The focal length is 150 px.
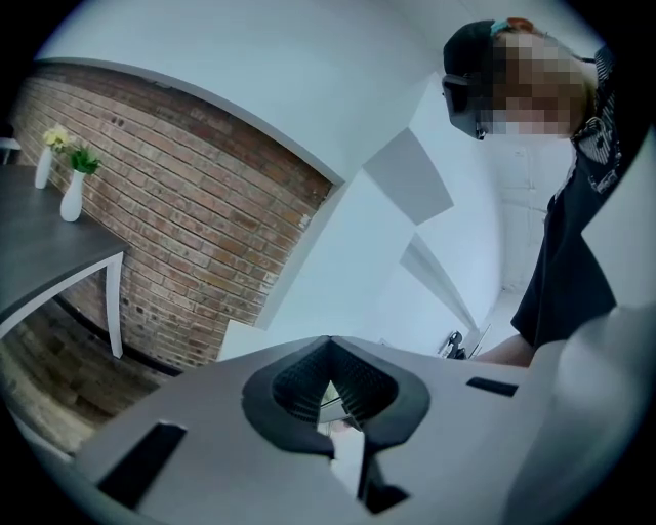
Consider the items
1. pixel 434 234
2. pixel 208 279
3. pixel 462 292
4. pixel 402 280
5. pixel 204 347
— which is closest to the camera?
pixel 208 279

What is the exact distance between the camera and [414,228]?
2.293 ft

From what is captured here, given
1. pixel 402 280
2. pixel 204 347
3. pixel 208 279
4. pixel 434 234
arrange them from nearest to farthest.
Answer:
pixel 208 279 < pixel 204 347 < pixel 434 234 < pixel 402 280

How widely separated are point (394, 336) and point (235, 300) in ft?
4.198

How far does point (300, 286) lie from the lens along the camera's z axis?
1.819ft

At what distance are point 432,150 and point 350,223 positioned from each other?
41.4 centimetres

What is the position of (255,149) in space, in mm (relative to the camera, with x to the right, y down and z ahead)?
(-297, -462, 514)

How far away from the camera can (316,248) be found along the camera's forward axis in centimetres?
53.8

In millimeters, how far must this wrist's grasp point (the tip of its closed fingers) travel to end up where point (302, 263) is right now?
450

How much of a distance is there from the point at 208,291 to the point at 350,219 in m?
0.694

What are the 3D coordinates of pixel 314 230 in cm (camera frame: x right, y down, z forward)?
(-5.7, -12.8, 60.6)

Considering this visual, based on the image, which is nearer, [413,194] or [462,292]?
[413,194]

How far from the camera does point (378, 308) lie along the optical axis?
3.373ft

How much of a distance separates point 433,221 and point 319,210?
66.3 centimetres

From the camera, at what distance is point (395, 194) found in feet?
1.906

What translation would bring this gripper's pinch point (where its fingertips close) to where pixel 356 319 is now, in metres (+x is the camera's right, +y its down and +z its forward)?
(0.126, 0.223, 0.599)

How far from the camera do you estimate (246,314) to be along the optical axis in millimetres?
698

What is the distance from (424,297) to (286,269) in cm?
126.9

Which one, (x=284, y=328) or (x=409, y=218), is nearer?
(x=284, y=328)

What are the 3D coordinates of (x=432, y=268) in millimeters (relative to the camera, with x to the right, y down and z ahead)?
(856, 51, 1134)

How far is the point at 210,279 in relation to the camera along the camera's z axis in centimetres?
58.9

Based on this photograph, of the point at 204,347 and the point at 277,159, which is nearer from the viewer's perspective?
the point at 277,159

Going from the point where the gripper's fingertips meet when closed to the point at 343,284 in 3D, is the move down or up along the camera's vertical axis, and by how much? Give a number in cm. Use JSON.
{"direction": "down", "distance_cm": 3.9}

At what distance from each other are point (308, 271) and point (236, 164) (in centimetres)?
52.1

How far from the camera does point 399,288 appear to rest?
3.489 feet

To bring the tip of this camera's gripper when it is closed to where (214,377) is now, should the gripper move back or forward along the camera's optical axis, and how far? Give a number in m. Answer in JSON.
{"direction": "back", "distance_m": 0.062}

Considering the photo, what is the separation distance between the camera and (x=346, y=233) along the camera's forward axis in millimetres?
565
